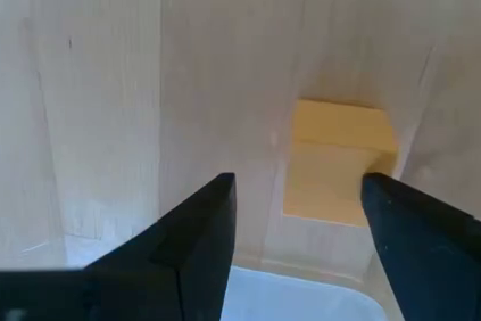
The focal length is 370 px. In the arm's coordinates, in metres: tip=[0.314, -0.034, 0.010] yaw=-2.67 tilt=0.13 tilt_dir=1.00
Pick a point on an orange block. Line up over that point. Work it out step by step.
Orange block: at (345, 146)
Going straight down, the gripper lands at: (299, 191)
Error right in the image ≈ 0.013 m
Error up in the image ≈ 0.016 m
Image right, in the arm's axes = (cos(yaw), sin(yaw)) = (cos(-2.67), sin(-2.67)) = (-0.891, -0.454)
Image up, in the arm's axes = (-sin(yaw), cos(yaw)) = (0.454, -0.891)
Move = error right * image right + error up * image up = 0.013 * (-0.891, -0.454) + 0.016 * (0.454, -0.891) = (-0.004, -0.020) m
New position = tip + move = (0.314, -0.034) + (-0.004, -0.020) = (0.310, -0.054) m
Length of the move = sqrt((-0.004)^2 + (-0.020)^2) = 0.02040 m
Lined up before moving (within 0.02 m)? 0.02040 >= 0.02, so no
